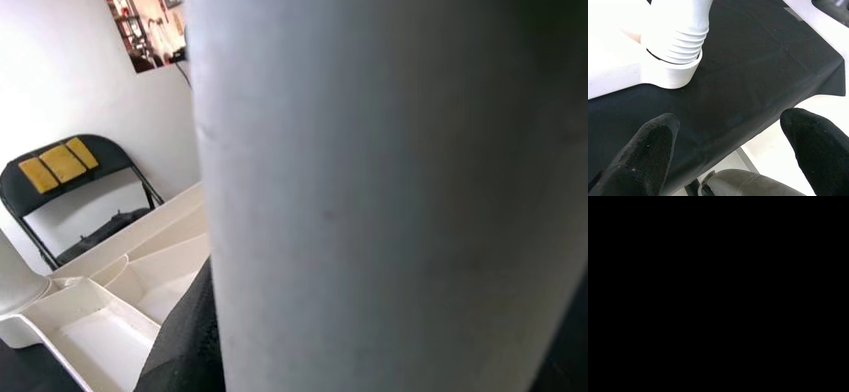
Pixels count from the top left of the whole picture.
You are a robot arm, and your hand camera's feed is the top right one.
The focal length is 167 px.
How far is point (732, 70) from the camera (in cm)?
27.0
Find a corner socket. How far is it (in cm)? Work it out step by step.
Pixel: (671, 71)
Opposite edges: (640, 70), (696, 68)
Size in pixels = √((696 − 640)² + (70 − 68)²) = 56 px
Real size ≈ 6.3 cm
Depth = focal length × real size ÷ size in pixels = 167 × 6.3 ÷ 56 = 18.8 cm
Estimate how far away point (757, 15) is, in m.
0.402
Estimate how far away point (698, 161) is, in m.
0.188
